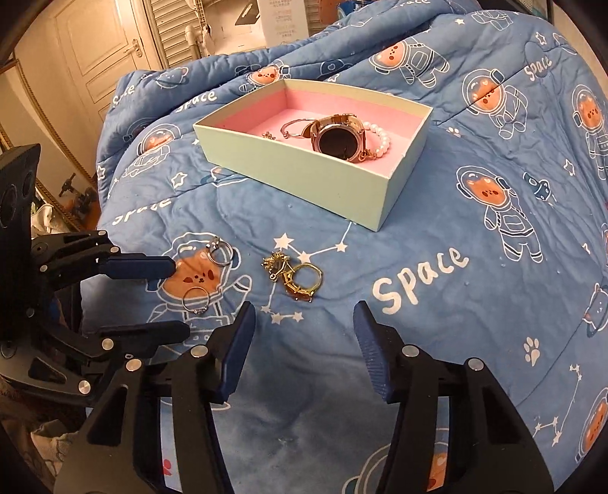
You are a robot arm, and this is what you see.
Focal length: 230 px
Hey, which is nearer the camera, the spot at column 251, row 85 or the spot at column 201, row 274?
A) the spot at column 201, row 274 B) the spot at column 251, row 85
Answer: A) the spot at column 201, row 274
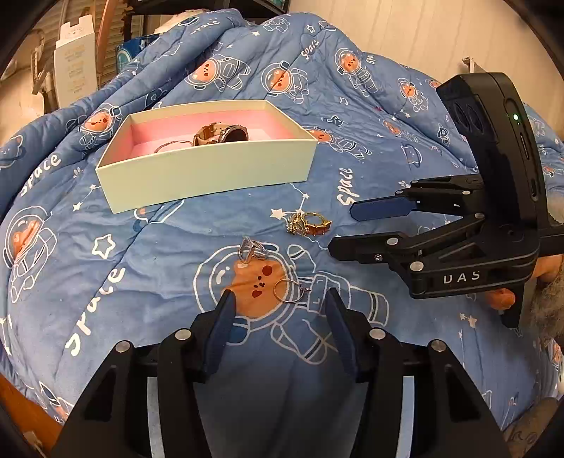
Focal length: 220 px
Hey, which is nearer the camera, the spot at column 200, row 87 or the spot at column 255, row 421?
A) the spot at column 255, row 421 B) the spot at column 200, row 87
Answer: A) the spot at column 255, row 421
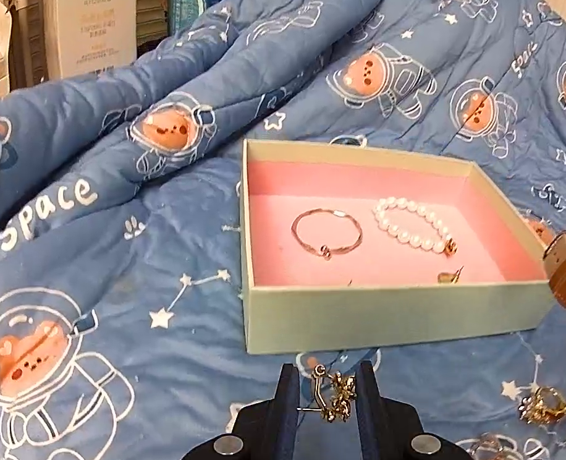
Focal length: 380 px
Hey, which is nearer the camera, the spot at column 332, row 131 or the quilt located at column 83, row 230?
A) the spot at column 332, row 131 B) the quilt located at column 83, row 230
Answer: B) the quilt located at column 83, row 230
